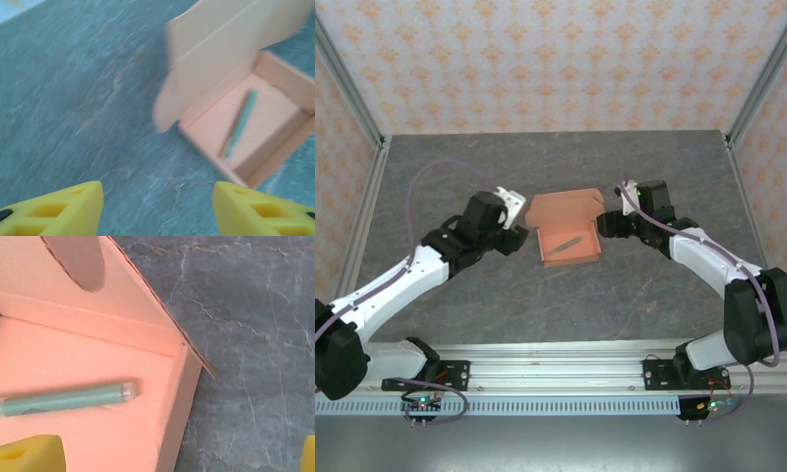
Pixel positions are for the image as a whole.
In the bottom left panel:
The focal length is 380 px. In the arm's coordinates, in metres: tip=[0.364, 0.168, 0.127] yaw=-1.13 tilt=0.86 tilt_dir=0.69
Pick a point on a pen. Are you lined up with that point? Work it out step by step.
Pen: at (42, 401)
Where the gripper would land if lowered straight down: (243, 455)
Error right in the picture ≈ -0.114 m
Error up in the picture ≈ 0.030 m
Picture right, in the arm's axes = (cos(yaw), sin(yaw)) = (cos(-1.13), sin(-1.13)) = (0.427, -0.904)
Picture up, in the arm's axes = (-sin(yaw), cos(yaw)) = (0.904, 0.427)
Move = error right × picture right + error up × picture up = -0.114 × (0.427, -0.904) + 0.030 × (0.904, 0.427) = (-0.022, 0.116) m
New position = tip + move = (0.364, 0.168) + (-0.022, 0.116) = (0.342, 0.284) m
Distance to move = √((-0.022)² + 0.116²) = 0.118 m
Lined up (within 0.02 m)? 0.118 ≥ 0.02, so no
